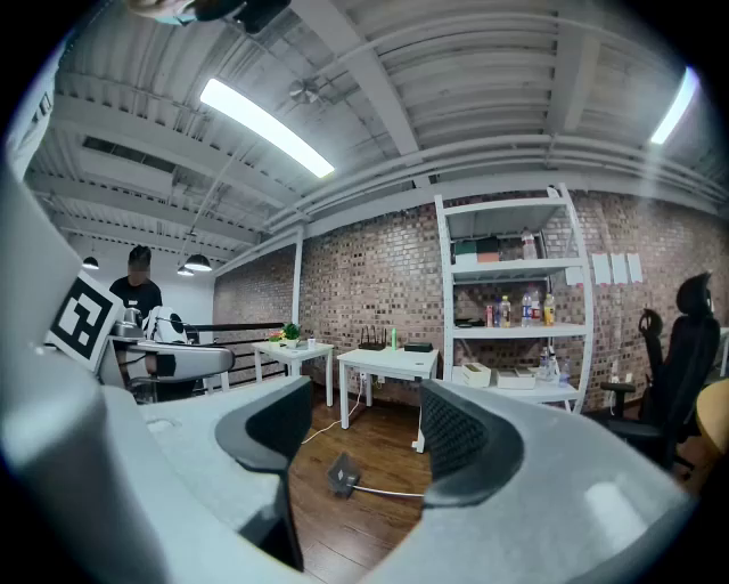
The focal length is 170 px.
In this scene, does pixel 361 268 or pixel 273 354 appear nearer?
pixel 273 354

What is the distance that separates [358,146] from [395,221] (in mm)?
991

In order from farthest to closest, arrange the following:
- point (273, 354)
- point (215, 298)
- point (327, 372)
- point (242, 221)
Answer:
point (215, 298) > point (242, 221) > point (327, 372) > point (273, 354)

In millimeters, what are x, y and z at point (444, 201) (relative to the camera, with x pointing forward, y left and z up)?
(1720, -892, 1032)

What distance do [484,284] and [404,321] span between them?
0.890 m

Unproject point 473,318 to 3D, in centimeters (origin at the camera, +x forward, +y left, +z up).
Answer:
(148.1, -102.6, -25.7)

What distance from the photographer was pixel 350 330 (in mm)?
2134

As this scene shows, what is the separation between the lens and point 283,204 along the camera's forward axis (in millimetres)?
2182

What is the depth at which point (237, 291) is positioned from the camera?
3900 millimetres

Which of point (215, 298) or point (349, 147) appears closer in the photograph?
point (349, 147)

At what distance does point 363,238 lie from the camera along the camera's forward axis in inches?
85.38

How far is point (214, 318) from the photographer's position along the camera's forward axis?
4.818m

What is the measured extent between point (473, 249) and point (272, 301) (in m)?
3.208

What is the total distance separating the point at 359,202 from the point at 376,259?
918mm

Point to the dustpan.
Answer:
[343,476]

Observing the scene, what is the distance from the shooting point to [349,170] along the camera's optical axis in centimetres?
197.2

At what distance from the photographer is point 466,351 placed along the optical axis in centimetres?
147.2

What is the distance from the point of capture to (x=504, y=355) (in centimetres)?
129.5
